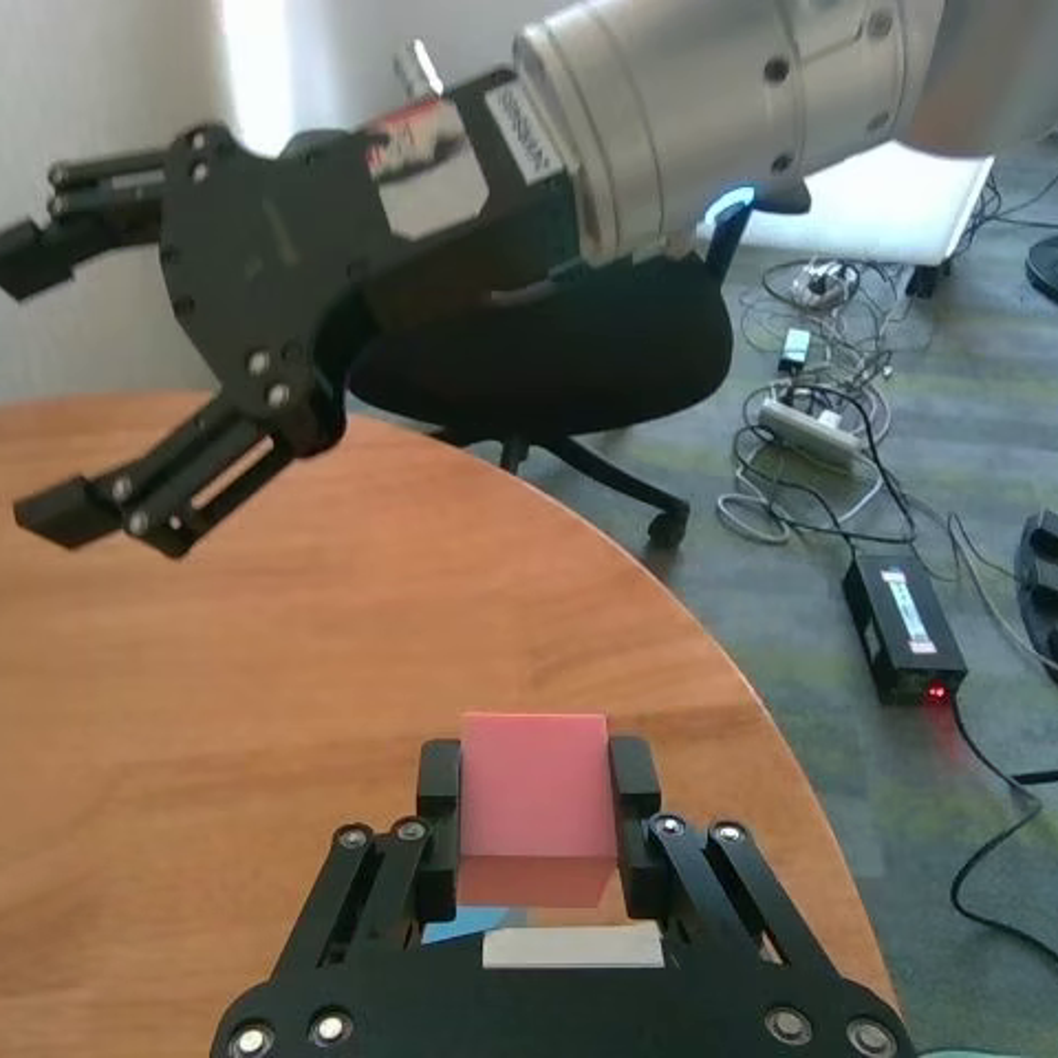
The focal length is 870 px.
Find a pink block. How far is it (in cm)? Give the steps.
Pixel: (538, 799)
Endpoints: (537, 717), (537, 904)
Span in pixels = 904 - 717 = 187 px
Physical span: about 3.7 cm
Depth = focal length * physical span / span in pixels = 870 * 3.7 / 187 = 17.2 cm
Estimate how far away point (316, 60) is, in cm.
122.6
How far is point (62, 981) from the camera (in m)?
0.255
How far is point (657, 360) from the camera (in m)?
1.108
